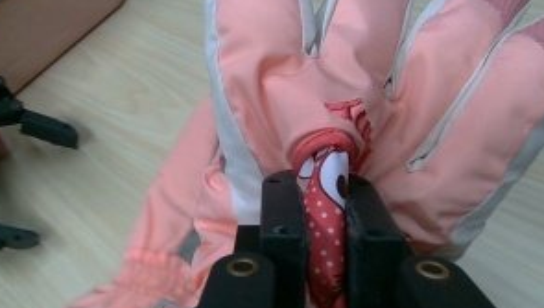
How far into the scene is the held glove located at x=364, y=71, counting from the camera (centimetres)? Seen from the camera, the held glove located at x=364, y=71 lies at a depth of 9.7 cm.
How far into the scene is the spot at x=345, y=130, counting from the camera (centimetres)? Seen from the camera, the spot at x=345, y=130 lies at a depth of 9.4 cm.
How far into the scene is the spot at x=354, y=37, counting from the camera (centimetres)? Seen from the camera, the spot at x=354, y=37 lies at a depth of 9.9 cm.
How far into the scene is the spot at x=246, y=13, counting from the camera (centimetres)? Seen from the camera, the spot at x=246, y=13 lies at a depth of 10.2 cm.
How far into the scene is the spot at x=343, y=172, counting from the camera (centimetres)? Seen from the camera, the spot at x=343, y=172 lies at a depth of 9.2 cm.
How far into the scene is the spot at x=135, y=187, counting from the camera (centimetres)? Seen from the camera, the spot at x=135, y=187 lies at a depth of 28.5 cm.
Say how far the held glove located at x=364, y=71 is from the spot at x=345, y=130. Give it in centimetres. Measured in 3D, the distance from the held glove located at x=364, y=71 to the spot at x=345, y=130 is 1.5 cm.
